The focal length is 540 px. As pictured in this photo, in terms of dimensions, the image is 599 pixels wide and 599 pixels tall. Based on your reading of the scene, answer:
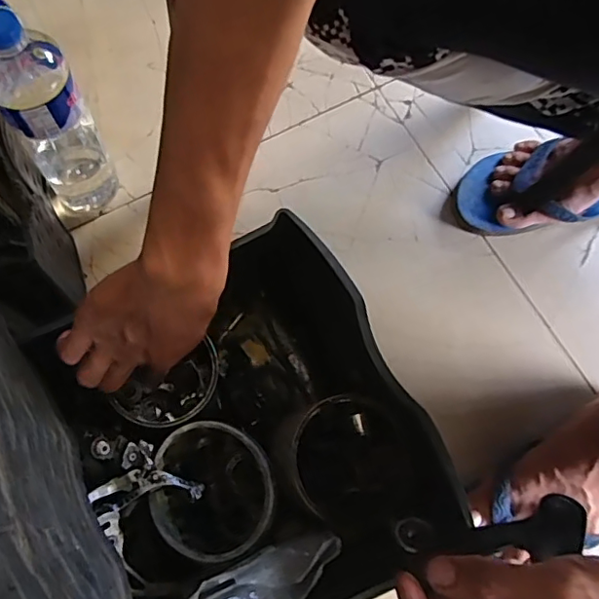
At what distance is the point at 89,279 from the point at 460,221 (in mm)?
454

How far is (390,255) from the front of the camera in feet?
2.200

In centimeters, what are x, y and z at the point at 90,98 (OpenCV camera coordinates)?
(-27.9, -26.7, 68.8)

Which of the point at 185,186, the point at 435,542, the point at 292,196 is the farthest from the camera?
the point at 292,196

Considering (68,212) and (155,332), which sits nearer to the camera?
(155,332)

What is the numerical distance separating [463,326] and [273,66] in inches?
17.10

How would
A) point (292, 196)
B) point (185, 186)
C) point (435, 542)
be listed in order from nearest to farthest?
point (185, 186) → point (435, 542) → point (292, 196)

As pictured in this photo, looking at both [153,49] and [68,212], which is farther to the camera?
[153,49]

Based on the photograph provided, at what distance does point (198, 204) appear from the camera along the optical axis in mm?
327

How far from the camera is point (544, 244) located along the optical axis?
0.693 meters

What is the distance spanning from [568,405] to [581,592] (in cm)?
37.2

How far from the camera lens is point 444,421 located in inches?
24.38

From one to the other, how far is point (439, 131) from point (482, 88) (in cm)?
23.2

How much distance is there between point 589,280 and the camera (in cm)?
68.2

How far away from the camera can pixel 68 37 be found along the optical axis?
70.2cm

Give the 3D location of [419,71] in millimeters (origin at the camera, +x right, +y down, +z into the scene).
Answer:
(97, -190, 464)

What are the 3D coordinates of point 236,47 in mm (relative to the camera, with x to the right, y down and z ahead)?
(-36, -139, 296)

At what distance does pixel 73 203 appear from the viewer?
0.621 metres

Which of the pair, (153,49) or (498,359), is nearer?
(498,359)

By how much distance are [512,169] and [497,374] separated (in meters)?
0.242

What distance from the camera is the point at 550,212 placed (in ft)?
2.123

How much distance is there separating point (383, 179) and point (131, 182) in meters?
0.317

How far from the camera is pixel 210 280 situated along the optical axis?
0.351 m
